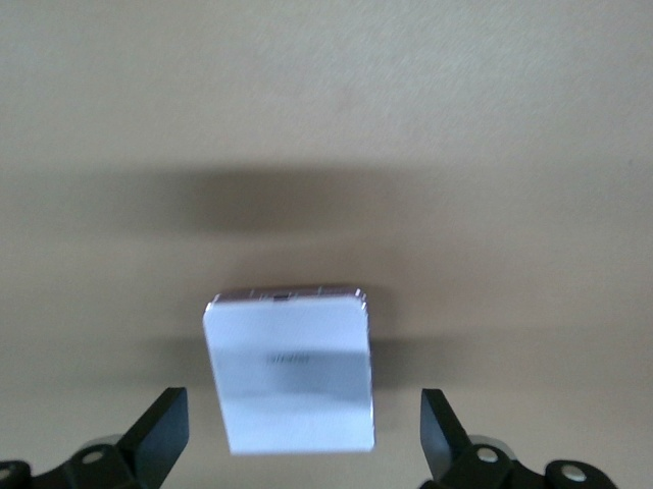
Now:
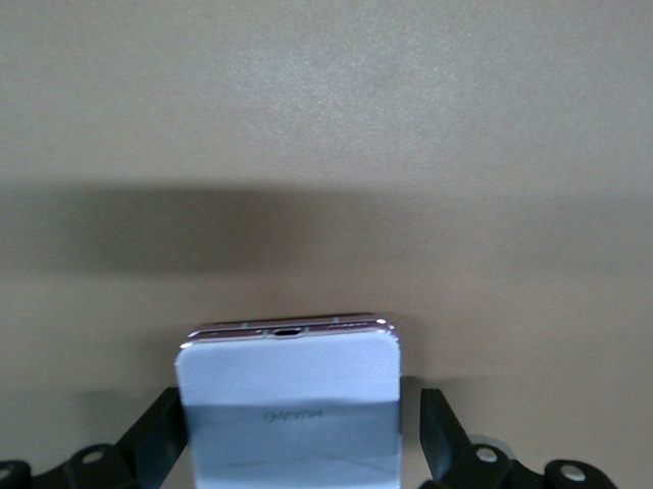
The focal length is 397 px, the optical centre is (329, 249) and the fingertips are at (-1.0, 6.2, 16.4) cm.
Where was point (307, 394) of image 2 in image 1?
[297, 344]
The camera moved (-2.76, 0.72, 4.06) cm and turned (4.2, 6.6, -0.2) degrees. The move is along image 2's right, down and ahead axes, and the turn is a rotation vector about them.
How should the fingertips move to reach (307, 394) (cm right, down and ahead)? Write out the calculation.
Match in image 1: (297, 344)
Lens distortion: small
With the camera's turn undone = (297, 344) rotated by (-4.2, -6.6, 0.2) degrees = (249, 377)
Disparity in x = 249 - 307 = -58 px
Pixels from centre = 249 - 329 = -80 px
Depth = (focal length * move right - pixels from centre * move ahead) / disparity = (397 * (-2.76) - (-80) * 4.06) / (-58) = (-1095.72 - (-324.8)) / (-58) = -770.92 / (-58) = 13.3 cm
Right of the camera = (x - centre x) * depth / focal length = (307 - 329) * 13.3 / 397 = -0.7 cm
Down from the camera = (y - centre y) * depth / focal length = (394 - 249) * 13.3 / 397 = 4.9 cm
From the fingertips = (right, down, depth) - fingertips = (-0.7, 4.9, 13.3) - (-1.0, 6.2, 16.4) = (0.3, -1.3, -3.1) cm
Between the fingers? maybe
